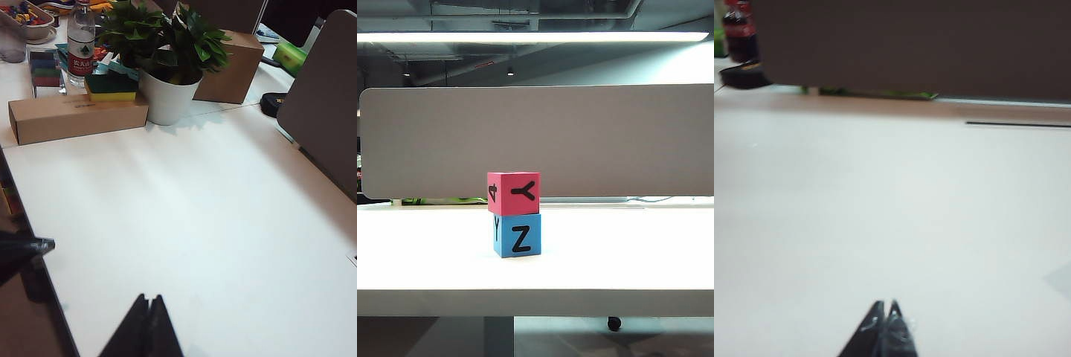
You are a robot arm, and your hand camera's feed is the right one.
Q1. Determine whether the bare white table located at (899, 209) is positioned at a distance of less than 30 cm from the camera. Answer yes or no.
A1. no

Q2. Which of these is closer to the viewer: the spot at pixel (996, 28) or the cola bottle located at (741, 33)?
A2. the spot at pixel (996, 28)

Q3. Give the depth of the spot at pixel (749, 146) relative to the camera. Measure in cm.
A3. 53.0 cm

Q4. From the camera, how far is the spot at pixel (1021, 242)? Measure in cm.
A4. 36.1 cm

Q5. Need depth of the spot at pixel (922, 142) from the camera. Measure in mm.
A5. 574 mm

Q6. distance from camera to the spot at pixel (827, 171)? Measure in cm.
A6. 47.6 cm

